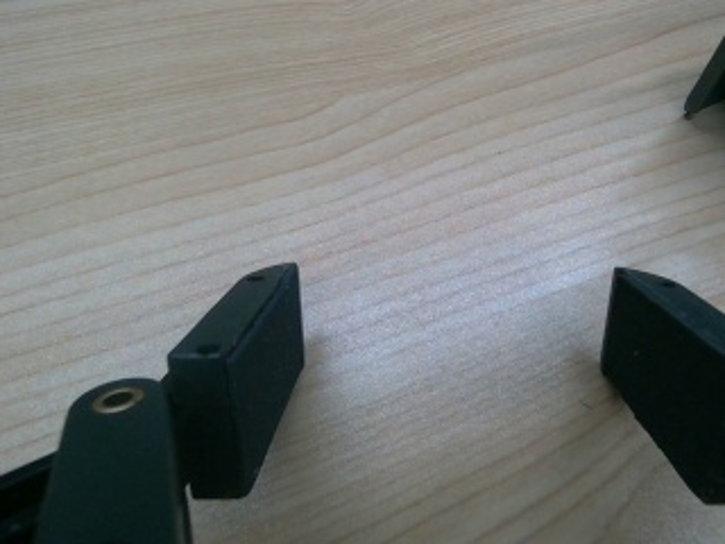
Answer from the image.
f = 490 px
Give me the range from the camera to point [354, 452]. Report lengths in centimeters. 9.9 cm
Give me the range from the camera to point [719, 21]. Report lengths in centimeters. 15.6 cm
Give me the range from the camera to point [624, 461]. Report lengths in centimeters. 9.3 cm
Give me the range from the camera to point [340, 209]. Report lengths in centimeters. 12.8 cm
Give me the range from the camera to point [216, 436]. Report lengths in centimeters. 6.8 cm
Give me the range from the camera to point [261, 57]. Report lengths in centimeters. 15.9 cm
